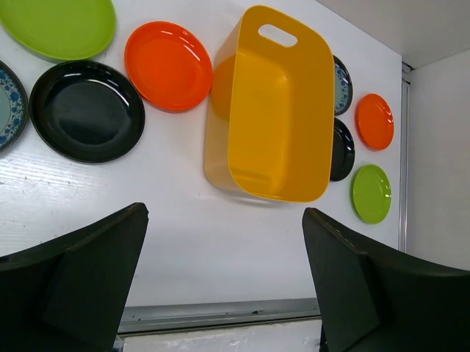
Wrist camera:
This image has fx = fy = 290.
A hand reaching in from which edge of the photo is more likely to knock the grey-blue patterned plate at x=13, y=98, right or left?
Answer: Left
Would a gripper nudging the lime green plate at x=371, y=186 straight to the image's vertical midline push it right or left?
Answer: Left
